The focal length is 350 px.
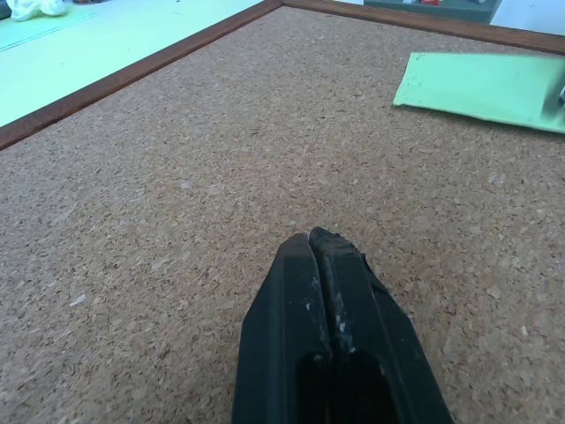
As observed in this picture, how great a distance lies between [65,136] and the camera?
169 mm

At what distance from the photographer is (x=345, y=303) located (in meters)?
0.065

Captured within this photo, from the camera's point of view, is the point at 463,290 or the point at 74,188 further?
the point at 74,188

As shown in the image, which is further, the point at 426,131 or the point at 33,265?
the point at 426,131

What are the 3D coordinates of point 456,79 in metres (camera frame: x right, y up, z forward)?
(0.085, 0.066, 0.166)

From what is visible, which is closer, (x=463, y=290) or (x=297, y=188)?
(x=463, y=290)

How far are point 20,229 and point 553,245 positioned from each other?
18.2 centimetres

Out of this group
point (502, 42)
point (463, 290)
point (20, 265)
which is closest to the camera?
point (463, 290)

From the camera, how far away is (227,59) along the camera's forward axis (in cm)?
21.0

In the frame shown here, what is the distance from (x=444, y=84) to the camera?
165 mm

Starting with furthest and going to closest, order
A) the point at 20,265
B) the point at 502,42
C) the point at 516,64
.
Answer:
1. the point at 502,42
2. the point at 516,64
3. the point at 20,265

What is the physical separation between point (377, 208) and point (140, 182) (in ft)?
0.304

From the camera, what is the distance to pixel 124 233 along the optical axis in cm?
12.2

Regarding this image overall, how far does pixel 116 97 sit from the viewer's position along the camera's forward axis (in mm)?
192

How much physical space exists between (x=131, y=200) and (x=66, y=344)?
56 millimetres

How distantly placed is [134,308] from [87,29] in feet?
0.977

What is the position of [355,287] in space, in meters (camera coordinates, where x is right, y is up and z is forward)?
(0.015, -0.014, 0.069)

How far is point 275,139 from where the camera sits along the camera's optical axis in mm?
150

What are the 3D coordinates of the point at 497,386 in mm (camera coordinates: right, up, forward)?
(51, -40, 80)

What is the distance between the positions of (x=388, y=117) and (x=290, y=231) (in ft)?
0.251

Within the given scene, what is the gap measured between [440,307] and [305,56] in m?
0.163

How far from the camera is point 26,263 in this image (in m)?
0.117

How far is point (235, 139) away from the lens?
0.501ft
